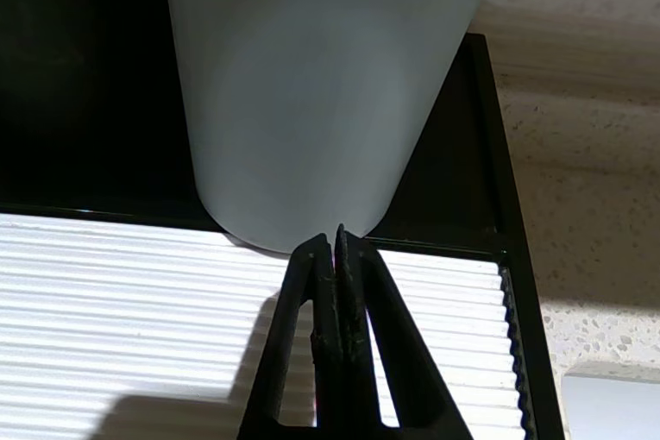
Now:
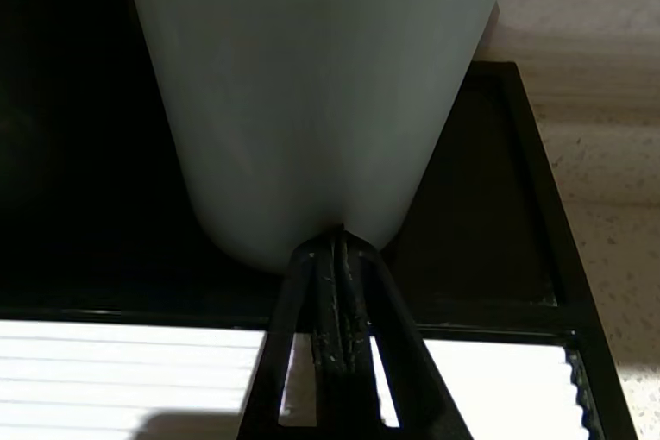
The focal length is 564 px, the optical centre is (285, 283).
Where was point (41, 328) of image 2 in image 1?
[83, 225]
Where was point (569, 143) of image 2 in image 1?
[528, 110]
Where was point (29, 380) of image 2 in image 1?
[75, 263]
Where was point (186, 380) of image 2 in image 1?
[200, 269]
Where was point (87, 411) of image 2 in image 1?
[122, 288]
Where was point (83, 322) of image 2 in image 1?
[116, 223]
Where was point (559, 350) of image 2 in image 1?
[494, 267]
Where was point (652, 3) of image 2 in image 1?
out of view
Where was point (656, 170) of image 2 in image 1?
[601, 138]
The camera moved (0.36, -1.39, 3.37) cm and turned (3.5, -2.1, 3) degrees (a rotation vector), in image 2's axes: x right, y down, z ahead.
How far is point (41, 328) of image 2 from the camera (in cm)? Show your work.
Match in image 1: (83, 225)
Lens distortion: small
Corrected for the turn = (83, 225) rotated by (-3.5, 2.1, -3) degrees = (105, 270)
Shift in x = 105 − 41 = 64 px
Pixels from centre = 105 − 285 = -180 px
Depth = (focal length × move right − pixels from centre × move ahead) / shift = (564 × 0.36 − (-180) × 3.37) / 64 = (203.04 − (-606.6)) / 64 = 809.64 / 64 = 12.7 cm
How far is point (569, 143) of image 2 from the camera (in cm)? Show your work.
Match in image 1: (528, 110)
Lens distortion: small
Corrected for the turn = (528, 110) rotated by (-3.5, 2.1, -3) degrees = (540, 132)
Shift in x = 540 − 569 = -29 px
Pixels from centre = 540 − 285 = 255 px
Depth = (focal length × move right − pixels from centre × move ahead) / shift = (564 × 0.36 − 255 × 3.37) / (-29) = (203.04 − 859.35) / (-29) = -656.31 / (-29) = 22.6 cm
